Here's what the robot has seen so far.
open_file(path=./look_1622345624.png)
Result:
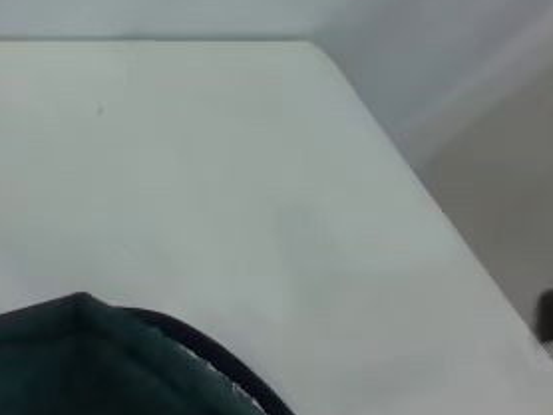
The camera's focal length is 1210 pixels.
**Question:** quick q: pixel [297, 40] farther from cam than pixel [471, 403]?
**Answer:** yes

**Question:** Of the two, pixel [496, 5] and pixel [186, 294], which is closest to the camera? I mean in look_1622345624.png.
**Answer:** pixel [186, 294]

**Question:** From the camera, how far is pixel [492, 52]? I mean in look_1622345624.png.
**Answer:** approx. 126.1 cm

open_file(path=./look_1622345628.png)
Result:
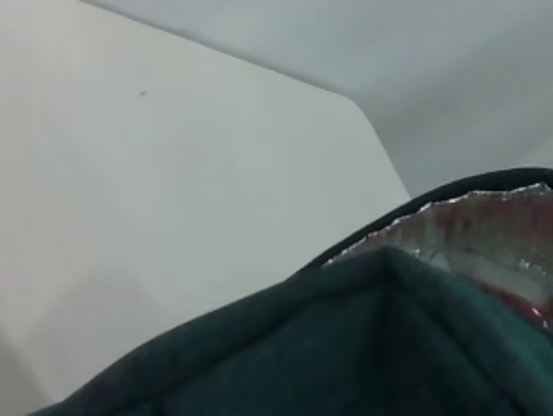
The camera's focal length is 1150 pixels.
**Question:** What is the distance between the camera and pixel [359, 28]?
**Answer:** approx. 71.8 cm

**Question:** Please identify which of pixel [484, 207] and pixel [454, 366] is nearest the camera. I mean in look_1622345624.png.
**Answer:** pixel [454, 366]

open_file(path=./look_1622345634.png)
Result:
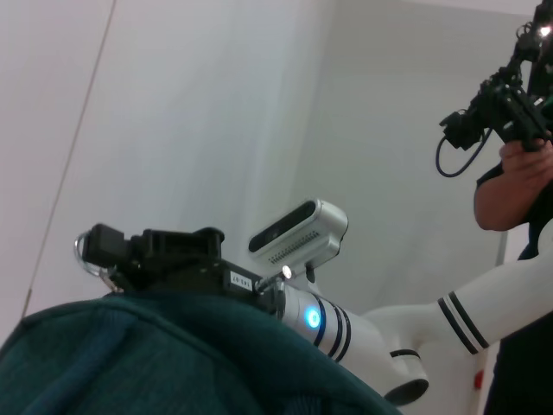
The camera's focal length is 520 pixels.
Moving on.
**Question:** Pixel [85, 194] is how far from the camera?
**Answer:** approx. 67.3 cm

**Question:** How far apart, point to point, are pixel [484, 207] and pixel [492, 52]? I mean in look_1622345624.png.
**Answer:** approx. 31.8 cm

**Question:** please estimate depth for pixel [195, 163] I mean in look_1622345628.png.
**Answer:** approx. 55.9 cm

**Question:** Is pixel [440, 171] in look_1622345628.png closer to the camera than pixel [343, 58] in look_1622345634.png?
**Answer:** yes

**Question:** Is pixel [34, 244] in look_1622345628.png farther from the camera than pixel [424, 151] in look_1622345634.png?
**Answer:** no

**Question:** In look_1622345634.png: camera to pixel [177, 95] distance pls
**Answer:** approx. 83.0 cm

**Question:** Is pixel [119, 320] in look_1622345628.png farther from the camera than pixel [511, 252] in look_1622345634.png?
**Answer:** no

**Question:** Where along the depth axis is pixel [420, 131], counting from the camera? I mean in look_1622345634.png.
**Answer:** approx. 152.6 cm

